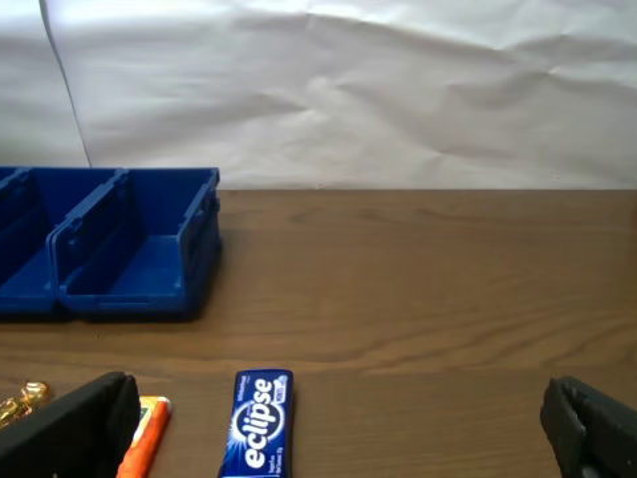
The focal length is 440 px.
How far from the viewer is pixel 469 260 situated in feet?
1.51

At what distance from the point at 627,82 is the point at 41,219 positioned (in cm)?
73.1

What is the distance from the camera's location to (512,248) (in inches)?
19.04

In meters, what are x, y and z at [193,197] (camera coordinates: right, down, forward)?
(-0.134, -0.045, 0.478)

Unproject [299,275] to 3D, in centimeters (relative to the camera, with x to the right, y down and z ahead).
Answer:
(-1.8, 3.6, 43.6)

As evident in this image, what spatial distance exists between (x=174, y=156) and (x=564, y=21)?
1.710 feet

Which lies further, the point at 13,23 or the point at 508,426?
the point at 13,23

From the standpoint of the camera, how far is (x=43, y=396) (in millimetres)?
297

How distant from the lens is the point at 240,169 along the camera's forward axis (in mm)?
600

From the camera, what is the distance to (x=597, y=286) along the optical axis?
418 millimetres

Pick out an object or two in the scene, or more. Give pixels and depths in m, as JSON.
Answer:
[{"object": "blue box", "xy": [255, 424], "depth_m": 0.260}]

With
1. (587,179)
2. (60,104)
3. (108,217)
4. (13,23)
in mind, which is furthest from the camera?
(587,179)

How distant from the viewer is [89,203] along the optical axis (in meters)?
0.39

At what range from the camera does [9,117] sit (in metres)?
0.56

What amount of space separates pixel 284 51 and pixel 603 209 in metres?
0.47

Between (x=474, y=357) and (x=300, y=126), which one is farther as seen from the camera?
(x=300, y=126)

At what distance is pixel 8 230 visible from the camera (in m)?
0.43

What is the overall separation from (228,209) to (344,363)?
0.998ft
